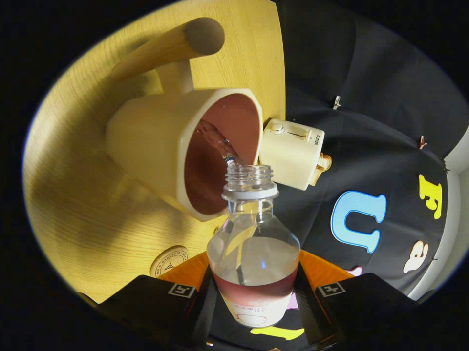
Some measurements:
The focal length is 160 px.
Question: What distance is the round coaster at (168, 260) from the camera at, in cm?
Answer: The round coaster at (168, 260) sits about 20.5 centimeters away.

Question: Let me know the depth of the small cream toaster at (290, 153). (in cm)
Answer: Somewhere near 35.2 centimeters.

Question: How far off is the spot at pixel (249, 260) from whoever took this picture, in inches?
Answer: Maybe 3.2 inches.

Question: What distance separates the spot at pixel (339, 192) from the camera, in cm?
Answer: Estimated at 61.8 centimeters.

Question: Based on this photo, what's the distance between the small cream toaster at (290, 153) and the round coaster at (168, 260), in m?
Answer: About 0.351 meters apart.

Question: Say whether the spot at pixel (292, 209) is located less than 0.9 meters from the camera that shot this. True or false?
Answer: true

